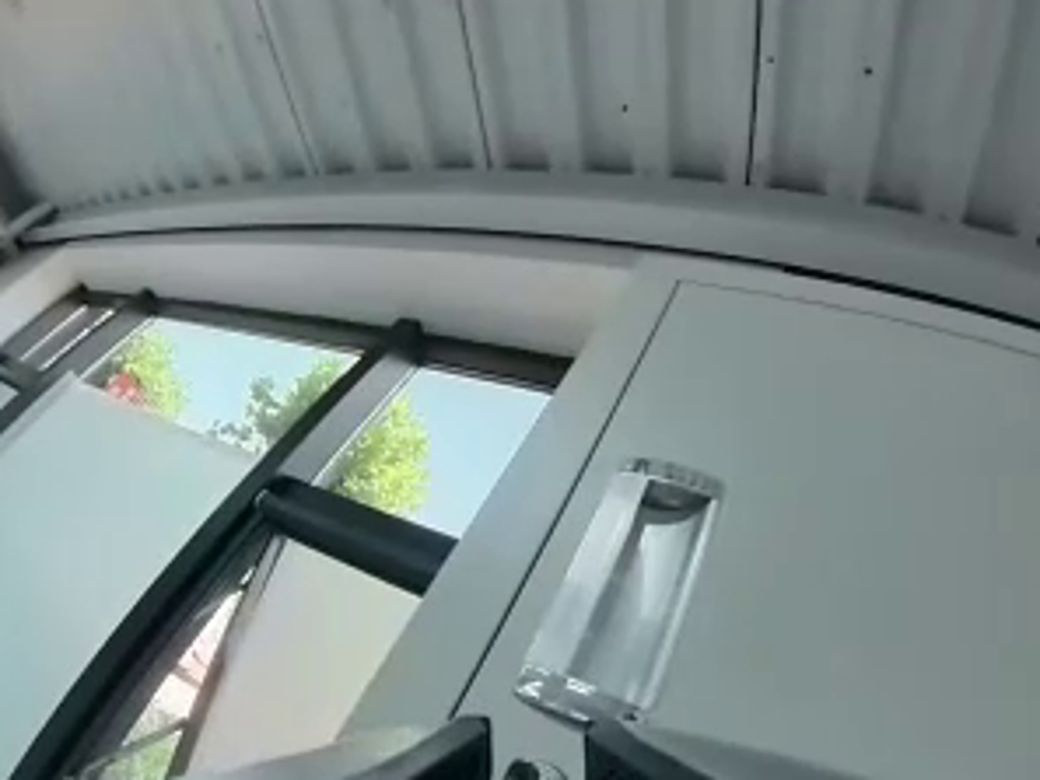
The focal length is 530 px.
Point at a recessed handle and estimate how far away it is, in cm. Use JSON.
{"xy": [614, 599], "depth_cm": 17.0}
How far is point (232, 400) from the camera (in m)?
1.607
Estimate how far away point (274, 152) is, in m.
1.651
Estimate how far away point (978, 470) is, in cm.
17.9
